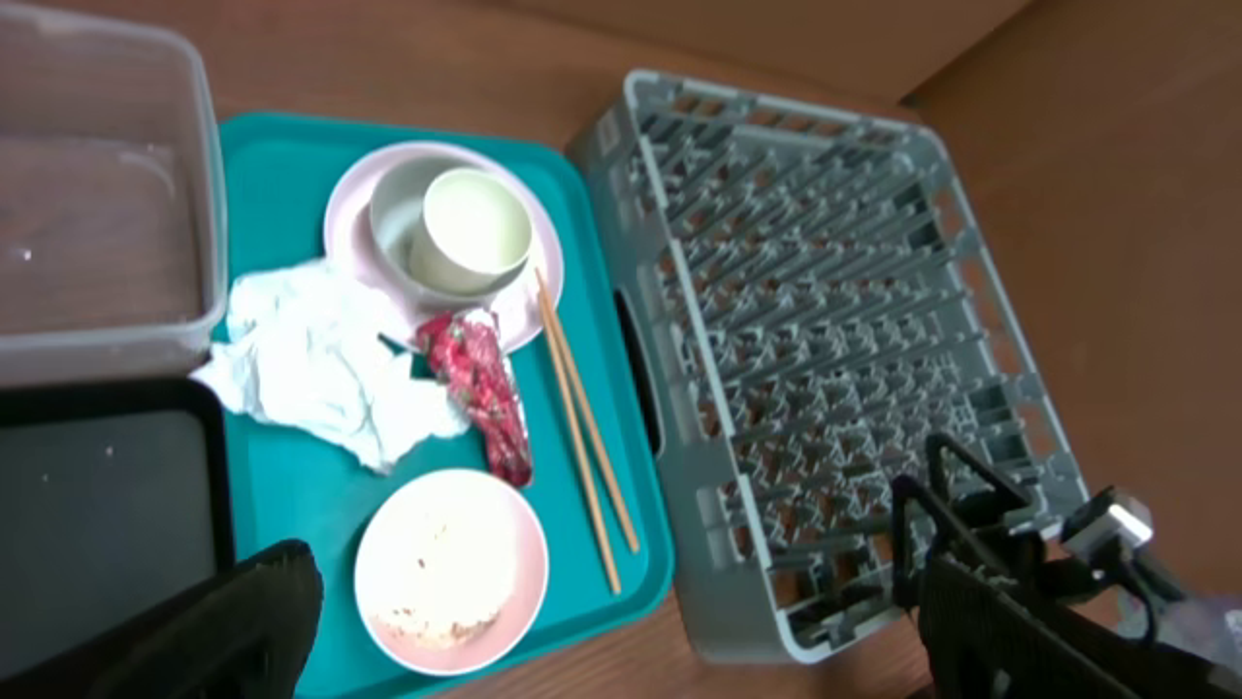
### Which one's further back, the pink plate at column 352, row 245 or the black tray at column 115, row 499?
The pink plate

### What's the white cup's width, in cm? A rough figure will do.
11 centimeters

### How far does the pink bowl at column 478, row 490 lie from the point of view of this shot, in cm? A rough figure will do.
42 centimeters

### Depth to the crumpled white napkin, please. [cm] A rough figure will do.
40 centimeters

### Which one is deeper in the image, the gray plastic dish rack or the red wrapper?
The gray plastic dish rack

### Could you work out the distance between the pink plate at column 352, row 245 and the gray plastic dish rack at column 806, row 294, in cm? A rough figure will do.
47 centimeters

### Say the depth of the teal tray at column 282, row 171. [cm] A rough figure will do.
46 centimeters

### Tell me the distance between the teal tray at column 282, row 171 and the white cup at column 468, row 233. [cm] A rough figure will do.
16 centimeters

